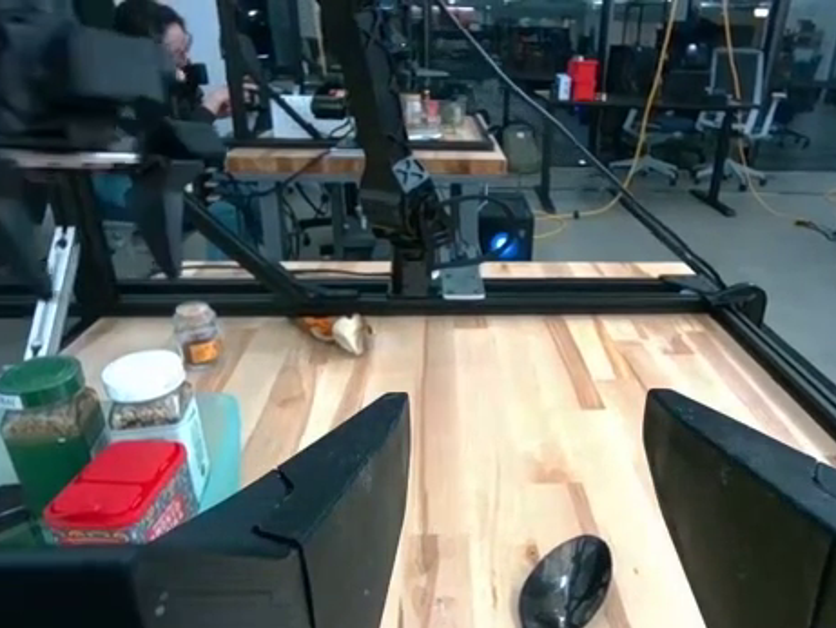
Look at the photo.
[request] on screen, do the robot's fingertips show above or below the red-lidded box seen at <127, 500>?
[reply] The robot's fingertips appear above the red-lidded box seen at <127, 500> in the camera image.
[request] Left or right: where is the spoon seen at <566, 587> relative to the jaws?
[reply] Right, as far as I can tell.
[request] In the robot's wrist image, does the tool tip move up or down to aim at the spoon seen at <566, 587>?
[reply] Head down to aim at the spoon seen at <566, 587>.
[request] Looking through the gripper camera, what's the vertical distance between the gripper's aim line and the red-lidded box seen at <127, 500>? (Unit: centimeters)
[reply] 13.5 cm down.
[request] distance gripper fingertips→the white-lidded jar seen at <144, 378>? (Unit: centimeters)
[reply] That's about 33.5 cm.
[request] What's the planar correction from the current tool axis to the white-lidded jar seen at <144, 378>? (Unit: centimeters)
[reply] The sideways and vertical offset from the gripper's axis to the white-lidded jar seen at <144, 378> is 22.1 cm left and 10.1 cm down.
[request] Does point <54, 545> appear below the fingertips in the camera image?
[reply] Yes.
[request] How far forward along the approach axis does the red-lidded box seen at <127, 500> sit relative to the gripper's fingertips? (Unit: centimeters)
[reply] 15.7 cm ahead.
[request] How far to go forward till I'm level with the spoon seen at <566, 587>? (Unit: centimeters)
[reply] 17.4 cm or so.
